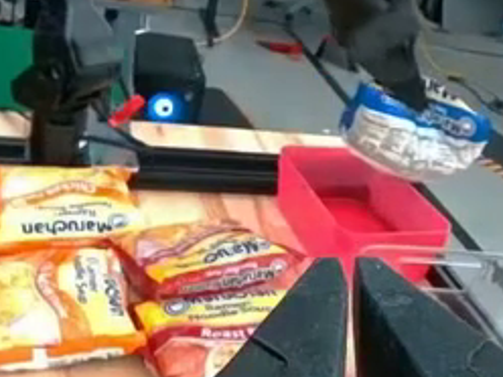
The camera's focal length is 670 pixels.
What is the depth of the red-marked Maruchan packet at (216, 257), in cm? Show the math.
Actual span ≈ 14.1 cm
Edge pixels: (126, 265), (290, 251)
Apparent span = √((290 - 126)² + (265 - 251)²) = 165 px
Depth = focal length × actual span / apparent span = 670 × 14.1 / 165 = 57.3 cm
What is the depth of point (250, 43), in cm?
448.4
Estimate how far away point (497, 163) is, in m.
3.448
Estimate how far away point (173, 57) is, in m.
2.360
